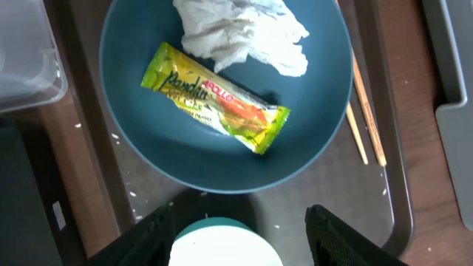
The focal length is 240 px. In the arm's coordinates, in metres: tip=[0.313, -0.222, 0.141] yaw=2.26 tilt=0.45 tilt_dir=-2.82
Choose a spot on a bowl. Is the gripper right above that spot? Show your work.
Bowl: pixel (201, 157)
Spot straight below the gripper: (213, 165)
Gap right in the picture ≈ -0.011 m
Gap up in the picture ≈ 0.006 m
Picture right, in the arm's axes = (cos(yaw), sin(yaw)) = (cos(2.26), sin(2.26)) = (-0.636, 0.772)
Picture up, in the arm's axes = (-sin(yaw), cos(yaw)) = (-0.772, -0.636)
Move = gap right * picture right + gap up * picture up = -0.011 * (-0.636, 0.772) + 0.006 * (-0.772, -0.636) = (0.002, -0.012) m
Target = tip + move = (0.313, -0.222) + (0.002, -0.012) = (0.315, -0.234) m
Distance to move = sqrt(0.002^2 + (-0.012)^2) = 0.012 m
Lined up (within 0.02 m)? 0.012 < 0.02, so yes
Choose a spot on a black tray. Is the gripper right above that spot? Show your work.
Black tray: pixel (362, 191)
Spot straight below the gripper: (213, 165)
Gap right in the picture ≈ 0.166 m
Gap up in the picture ≈ -0.036 m
Picture right, in the arm's axes = (cos(yaw), sin(yaw)) = (cos(2.26), sin(2.26)) = (-0.636, 0.772)
Picture up, in the arm's axes = (-sin(yaw), cos(yaw)) = (-0.772, -0.636)
Move = gap right * picture right + gap up * picture up = 0.166 * (-0.636, 0.772) + (-0.036) * (-0.772, -0.636) = (-0.078, 0.151) m
Target = tip + move = (0.313, -0.222) + (-0.078, 0.151) = (0.235, -0.071) m
Distance to move = sqrt((-0.078)^2 + 0.151^2) = 0.170 m
Lined up (within 0.02 m)? 0.170 >= 0.02, so no
